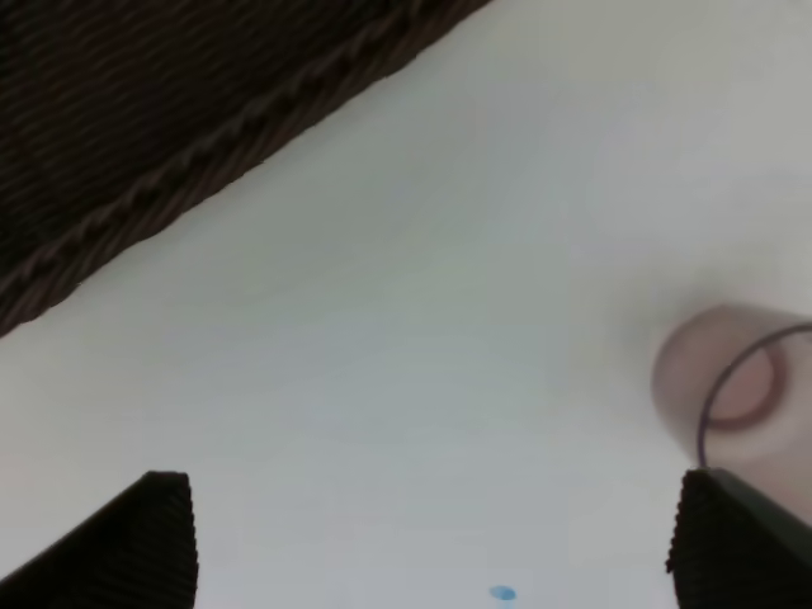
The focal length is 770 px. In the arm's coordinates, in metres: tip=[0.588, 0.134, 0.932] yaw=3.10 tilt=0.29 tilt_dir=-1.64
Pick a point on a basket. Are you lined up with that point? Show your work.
Basket: at (154, 127)
Where the gripper would land: (417, 325)
Offset right in the picture ≈ -0.108 m
Offset up in the picture ≈ 0.084 m
Picture right, in the arm's axes = (cos(yaw), sin(yaw)) = (cos(3.10), sin(3.10)) = (-0.999, 0.042)
Picture up, in the arm's axes = (-sin(yaw), cos(yaw)) = (-0.042, -0.999)
Move = offset right × picture right + offset up × picture up = -0.108 × (-0.999, 0.042) + 0.084 × (-0.042, -0.999) = (0.104, -0.088) m
Goal = tip + move = (0.588, 0.134) + (0.104, -0.088) = (0.692, 0.046) m
Distance to move = √(0.104² + (-0.088)²) = 0.136 m
Lined up (within 0.02 m)? 0.136 ≥ 0.02, so no
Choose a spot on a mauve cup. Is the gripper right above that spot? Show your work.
Mauve cup: at (730, 400)
Where the gripper would land: (417, 325)
Offset right in the picture ≈ 0.125 m
Offset up in the picture ≈ -0.030 m
Picture right, in the arm's axes = (cos(yaw), sin(yaw)) = (cos(3.10), sin(3.10)) = (-0.999, 0.042)
Picture up, in the arm's axes = (-sin(yaw), cos(yaw)) = (-0.042, -0.999)
Move = offset right × picture right + offset up × picture up = 0.125 × (-0.999, 0.042) + (-0.030) × (-0.042, -0.999) = (-0.124, 0.035) m
Goal = tip + move = (0.588, 0.134) + (-0.124, 0.035) = (0.464, 0.169) m
Distance to move = √((-0.124)² + 0.035²) = 0.129 m
Lined up (within 0.02 m)? 0.129 ≥ 0.02, so no
